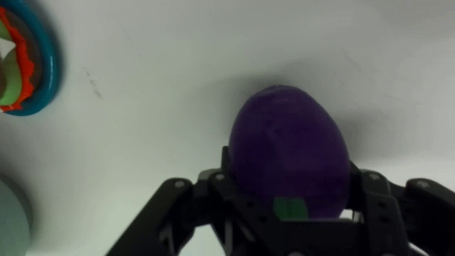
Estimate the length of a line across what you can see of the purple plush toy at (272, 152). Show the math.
Physical span ≈ 6.0 cm
Edges: (228, 152), (347, 152)
Span in pixels = 347 - 228 = 119 px
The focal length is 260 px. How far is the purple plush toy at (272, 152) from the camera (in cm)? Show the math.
Distance = focal length × physical span / span in pixels = 260 × 6.0 / 119 = 13.1 cm
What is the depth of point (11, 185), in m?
0.24
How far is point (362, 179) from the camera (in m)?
0.12
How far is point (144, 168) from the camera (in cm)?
21.0
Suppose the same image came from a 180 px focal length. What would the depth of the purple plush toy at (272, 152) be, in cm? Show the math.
Distance = focal length × physical span / span in pixels = 180 × 6.0 / 119 = 9.1 cm
